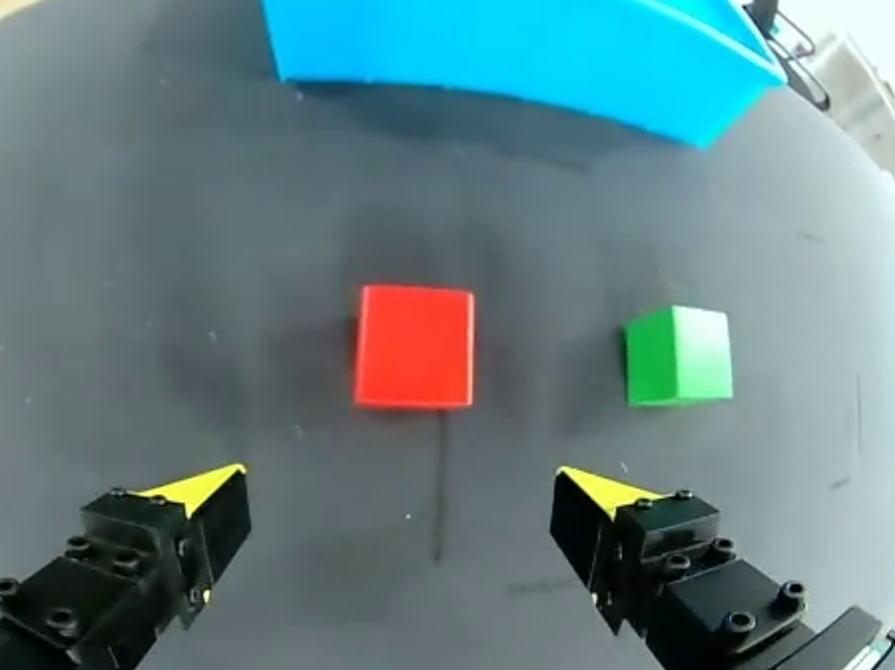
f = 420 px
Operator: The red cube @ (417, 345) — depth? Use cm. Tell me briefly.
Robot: Along the camera's viewing axis, the red cube @ (417, 345) is 10.5cm out.
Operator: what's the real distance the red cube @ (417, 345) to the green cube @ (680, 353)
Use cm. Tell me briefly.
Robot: The estimated distance from the green cube @ (680, 353) to the red cube @ (417, 345) is 8.5cm.
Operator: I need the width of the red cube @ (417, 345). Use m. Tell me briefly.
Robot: A gripper closing on the red cube @ (417, 345) needs an opening of about 0.030m.
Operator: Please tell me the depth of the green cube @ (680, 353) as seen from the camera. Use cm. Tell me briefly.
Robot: The distance from the camera to the green cube @ (680, 353) is 11.2cm.
